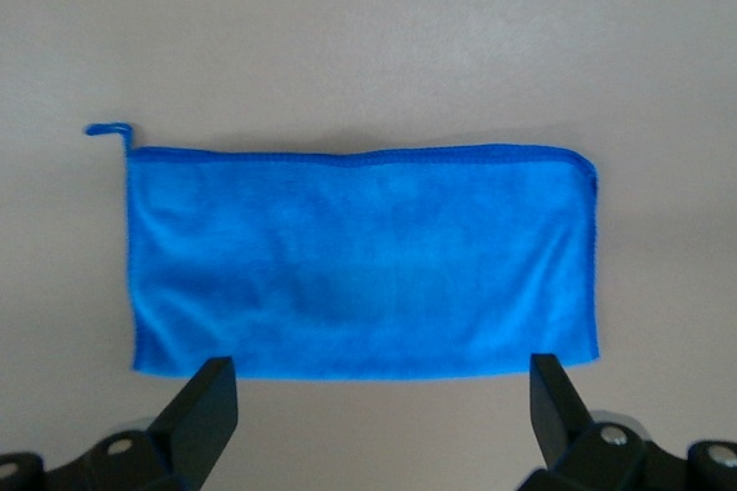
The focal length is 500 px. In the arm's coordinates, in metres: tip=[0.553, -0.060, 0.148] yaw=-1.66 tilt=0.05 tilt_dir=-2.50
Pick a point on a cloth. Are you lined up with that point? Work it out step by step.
Cloth: at (400, 264)
Going straight down, the gripper lands at: (388, 242)
Offset right in the picture ~ 0.007 m
Offset up in the picture ~ -0.014 m
Picture right, in the arm's axes = (cos(yaw), sin(yaw)) = (cos(-1.66), sin(-1.66)) = (-0.089, -0.996)
Picture up, in the arm's axes = (-sin(yaw), cos(yaw)) = (0.996, -0.089)
Move = offset right * picture right + offset up * picture up = 0.007 * (-0.089, -0.996) + (-0.014) * (0.996, -0.089) = (-0.015, -0.006) m
Target = tip + move = (0.553, -0.060) + (-0.015, -0.006) = (0.538, -0.066) m
Distance to move = sqrt((-0.015)**2 + (-0.006)**2) = 0.016 m
Lined up (within 0.02 m)? 0.016 < 0.02, so yes
